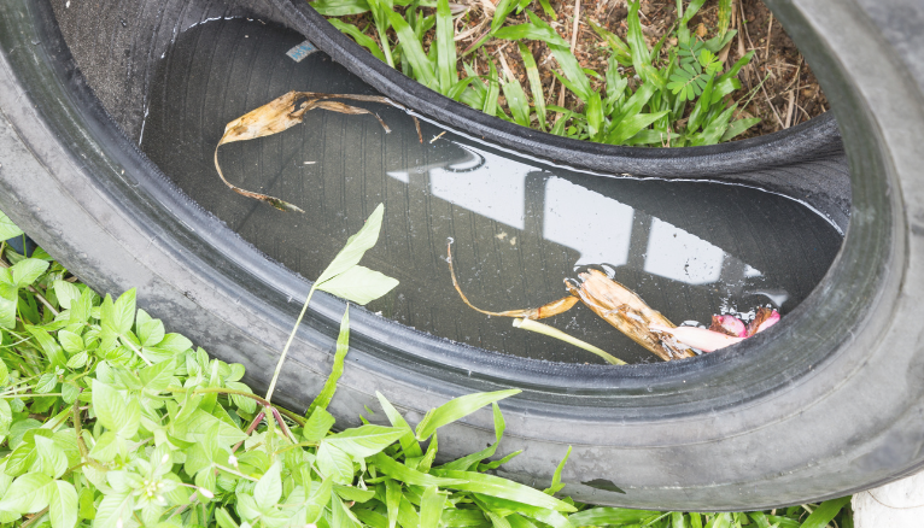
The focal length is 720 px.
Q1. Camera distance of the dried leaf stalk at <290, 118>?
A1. Roughly 451 mm

